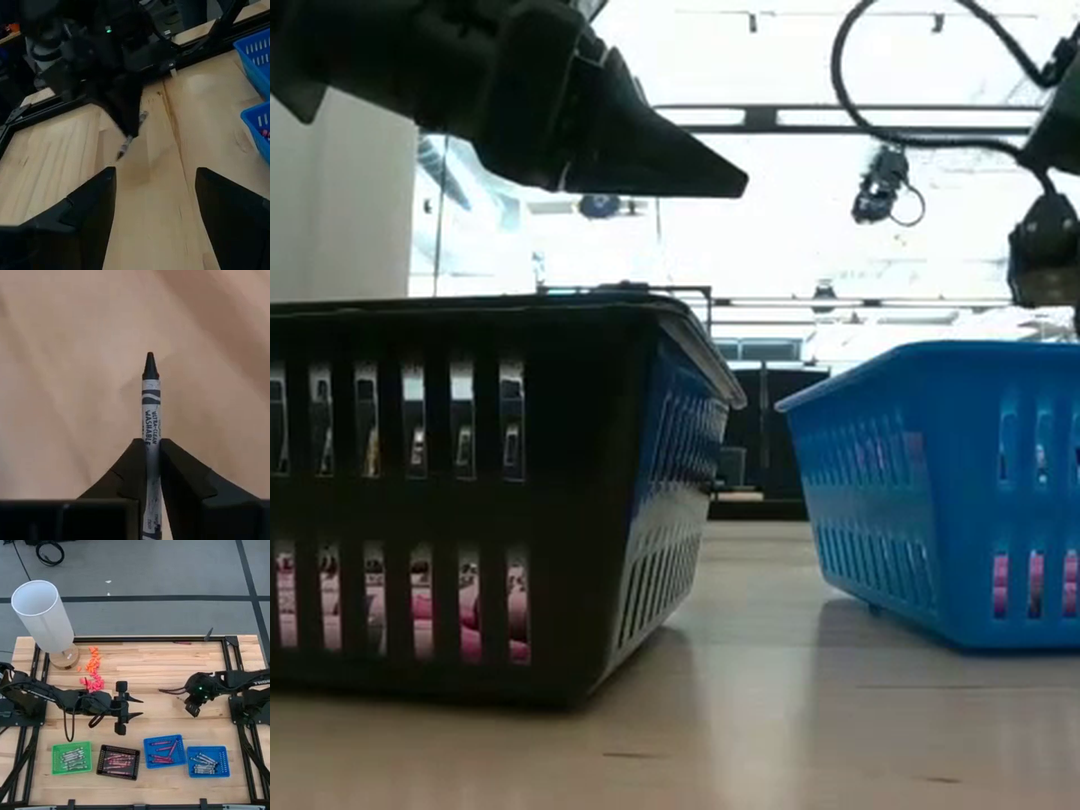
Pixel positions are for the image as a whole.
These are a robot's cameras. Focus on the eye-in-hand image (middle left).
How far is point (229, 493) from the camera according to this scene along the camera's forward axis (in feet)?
0.20

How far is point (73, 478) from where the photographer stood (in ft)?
0.55

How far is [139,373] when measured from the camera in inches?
6.39

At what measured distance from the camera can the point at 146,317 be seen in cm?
16.5

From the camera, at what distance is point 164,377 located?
0.16m

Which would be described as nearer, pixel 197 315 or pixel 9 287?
pixel 197 315

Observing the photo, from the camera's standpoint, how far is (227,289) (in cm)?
15.4

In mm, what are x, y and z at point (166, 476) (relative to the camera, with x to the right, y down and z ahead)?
(12, 27, 92)

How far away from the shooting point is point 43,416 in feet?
0.58

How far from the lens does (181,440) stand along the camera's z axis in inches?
5.94

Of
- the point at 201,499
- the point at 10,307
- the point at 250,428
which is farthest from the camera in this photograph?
the point at 10,307

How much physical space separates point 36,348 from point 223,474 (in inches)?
6.21

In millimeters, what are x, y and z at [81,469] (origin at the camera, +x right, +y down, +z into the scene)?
(-37, 44, 165)

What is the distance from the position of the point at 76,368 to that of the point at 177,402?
0.249 ft

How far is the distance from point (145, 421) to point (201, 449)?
0.195ft

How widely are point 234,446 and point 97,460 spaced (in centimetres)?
8.8

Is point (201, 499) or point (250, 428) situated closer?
point (201, 499)
